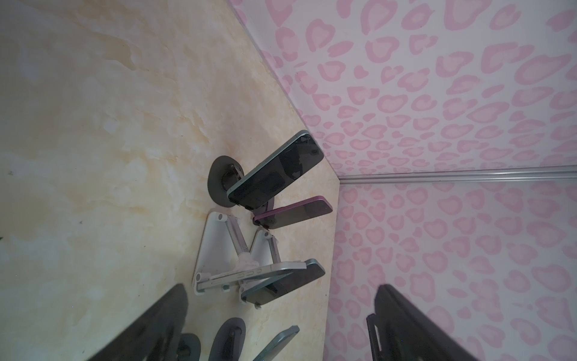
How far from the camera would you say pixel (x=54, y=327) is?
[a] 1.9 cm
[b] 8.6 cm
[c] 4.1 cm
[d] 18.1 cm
[d] 18.1 cm

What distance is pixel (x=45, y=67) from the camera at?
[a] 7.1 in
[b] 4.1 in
[a] 7.1 in

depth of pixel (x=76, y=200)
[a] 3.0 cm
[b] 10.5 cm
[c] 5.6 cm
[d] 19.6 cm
[d] 19.6 cm

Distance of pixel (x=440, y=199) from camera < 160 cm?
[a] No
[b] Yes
[b] Yes

